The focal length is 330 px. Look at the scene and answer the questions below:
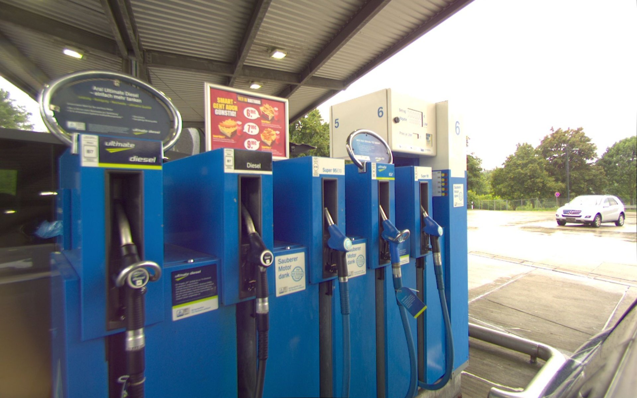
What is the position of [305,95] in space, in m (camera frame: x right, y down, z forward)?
(-0.04, -0.44, 1.52)

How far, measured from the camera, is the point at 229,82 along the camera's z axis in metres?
1.49

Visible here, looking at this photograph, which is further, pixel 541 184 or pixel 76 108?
pixel 541 184

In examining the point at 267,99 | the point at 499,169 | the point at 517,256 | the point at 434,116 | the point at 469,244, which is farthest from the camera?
the point at 499,169

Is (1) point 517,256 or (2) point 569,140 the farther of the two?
(2) point 569,140

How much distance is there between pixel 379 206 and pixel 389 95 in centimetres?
71

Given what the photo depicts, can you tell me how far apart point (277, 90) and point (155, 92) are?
66cm

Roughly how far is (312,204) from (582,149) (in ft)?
200

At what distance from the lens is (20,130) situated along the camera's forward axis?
187 cm

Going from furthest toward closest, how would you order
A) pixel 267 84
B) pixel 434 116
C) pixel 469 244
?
1. pixel 469 244
2. pixel 434 116
3. pixel 267 84

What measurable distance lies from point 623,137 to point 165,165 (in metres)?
69.9

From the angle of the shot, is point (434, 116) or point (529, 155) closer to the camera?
point (434, 116)

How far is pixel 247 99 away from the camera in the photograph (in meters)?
1.58

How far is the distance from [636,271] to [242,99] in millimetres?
8720

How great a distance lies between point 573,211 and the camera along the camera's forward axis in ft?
59.5

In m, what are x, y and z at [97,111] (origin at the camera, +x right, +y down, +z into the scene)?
(-9.10, -3.39, 13.82)

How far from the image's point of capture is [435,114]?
2.18m

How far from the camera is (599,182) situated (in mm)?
48828

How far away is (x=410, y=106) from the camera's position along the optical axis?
5.63 feet

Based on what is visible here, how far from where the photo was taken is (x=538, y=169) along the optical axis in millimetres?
47951

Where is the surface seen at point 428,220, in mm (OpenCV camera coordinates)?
(7418, 1546, 21352)

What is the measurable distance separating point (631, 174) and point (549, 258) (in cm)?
5595

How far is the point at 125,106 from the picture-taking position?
7844 millimetres
